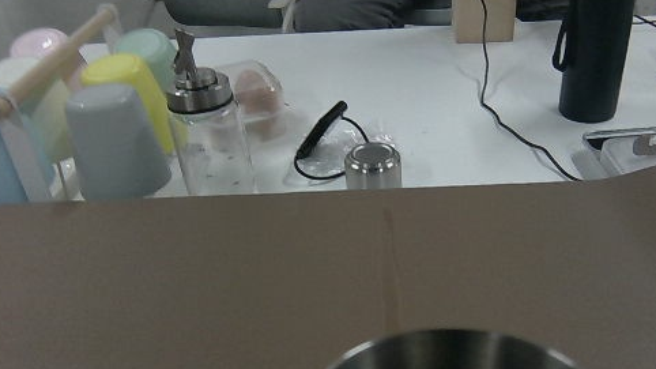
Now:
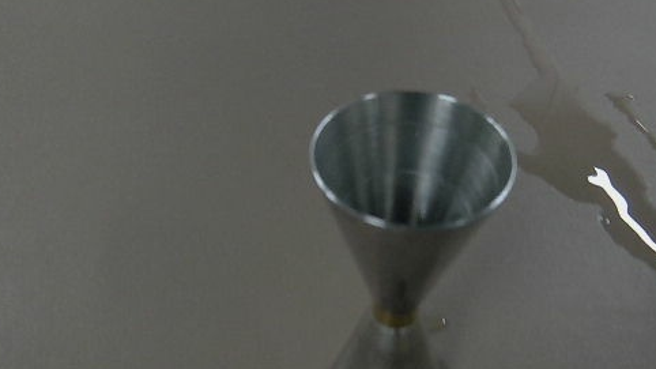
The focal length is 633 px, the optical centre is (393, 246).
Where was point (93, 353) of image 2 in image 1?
out of view
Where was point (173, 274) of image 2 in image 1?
out of view
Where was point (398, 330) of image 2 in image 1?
out of view
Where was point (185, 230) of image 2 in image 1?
out of view
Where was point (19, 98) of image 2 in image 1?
out of view
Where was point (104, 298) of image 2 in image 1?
out of view
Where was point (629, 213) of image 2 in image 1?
out of view
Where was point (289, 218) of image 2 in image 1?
out of view
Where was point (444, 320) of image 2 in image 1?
out of view
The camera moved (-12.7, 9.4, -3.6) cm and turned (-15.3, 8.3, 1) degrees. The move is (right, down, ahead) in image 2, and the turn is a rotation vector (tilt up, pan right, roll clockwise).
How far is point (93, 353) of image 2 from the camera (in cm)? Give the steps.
Match in image 1: out of view, so can't triangulate
Depth ≈ 23.6 cm
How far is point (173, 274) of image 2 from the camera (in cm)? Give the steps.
Match in image 1: out of view, so can't triangulate
Depth ≈ 26.0 cm
